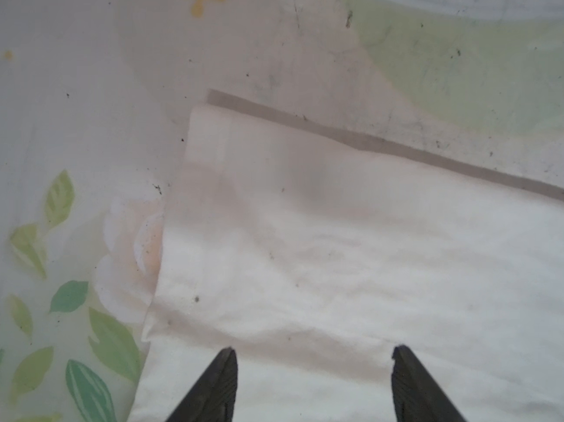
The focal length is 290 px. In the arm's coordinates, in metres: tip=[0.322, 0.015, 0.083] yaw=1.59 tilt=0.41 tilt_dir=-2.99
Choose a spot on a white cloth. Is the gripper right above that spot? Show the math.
White cloth: at (336, 252)
Spot straight below the gripper: (320, 292)
Offset right in the image: about 0.009 m
Offset up in the image: about 0.021 m
Image right, in the arm's axes = (cos(yaw), sin(yaw)) = (cos(1.59), sin(1.59)) = (-0.019, 1.000)
Image up, in the arm's axes = (-sin(yaw), cos(yaw)) = (-1.000, -0.019)
Move = offset right * image right + offset up * image up = 0.009 * (-0.019, 1.000) + 0.021 * (-1.000, -0.019) = (-0.021, 0.009) m
Goal = tip + move = (0.322, 0.015) + (-0.021, 0.009) = (0.301, 0.024) m
Distance to move = sqrt((-0.021)^2 + 0.009^2) = 0.023 m
Lined up (within 0.02 m)? 0.023 >= 0.02, so no
